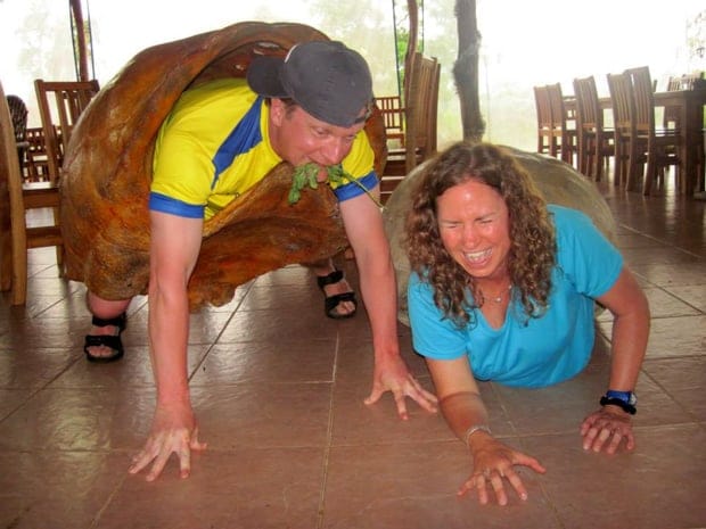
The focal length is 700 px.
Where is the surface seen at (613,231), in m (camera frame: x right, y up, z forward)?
(0.98, 0.12, 2.64)

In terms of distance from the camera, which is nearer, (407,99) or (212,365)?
(212,365)

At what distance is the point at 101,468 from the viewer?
1.69m

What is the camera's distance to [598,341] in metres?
2.39

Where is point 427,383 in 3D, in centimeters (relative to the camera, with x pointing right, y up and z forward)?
(23, -37, 217)

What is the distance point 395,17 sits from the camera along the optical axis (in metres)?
9.12

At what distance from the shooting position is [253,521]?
1.42 m

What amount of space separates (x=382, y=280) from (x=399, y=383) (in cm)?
31

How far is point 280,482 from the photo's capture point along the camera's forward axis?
1.57 m

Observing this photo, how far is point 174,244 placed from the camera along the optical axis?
5.45ft

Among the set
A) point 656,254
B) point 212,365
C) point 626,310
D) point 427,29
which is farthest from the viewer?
point 427,29

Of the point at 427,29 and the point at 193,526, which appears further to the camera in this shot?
the point at 427,29

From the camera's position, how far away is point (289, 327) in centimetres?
282

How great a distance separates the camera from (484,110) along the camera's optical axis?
33.7ft

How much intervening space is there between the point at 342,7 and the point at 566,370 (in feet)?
27.7

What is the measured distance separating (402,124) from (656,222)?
96.4 inches

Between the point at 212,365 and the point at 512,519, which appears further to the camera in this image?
the point at 212,365

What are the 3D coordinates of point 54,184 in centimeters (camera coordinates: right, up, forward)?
(-157, 42, 370)

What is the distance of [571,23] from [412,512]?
32.1 feet

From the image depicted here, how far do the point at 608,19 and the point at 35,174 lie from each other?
7.81 m

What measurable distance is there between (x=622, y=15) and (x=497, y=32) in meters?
1.83

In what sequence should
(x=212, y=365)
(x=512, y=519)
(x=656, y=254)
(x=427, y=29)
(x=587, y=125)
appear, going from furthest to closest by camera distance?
(x=427, y=29)
(x=587, y=125)
(x=656, y=254)
(x=212, y=365)
(x=512, y=519)

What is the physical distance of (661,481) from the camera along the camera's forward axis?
147 cm
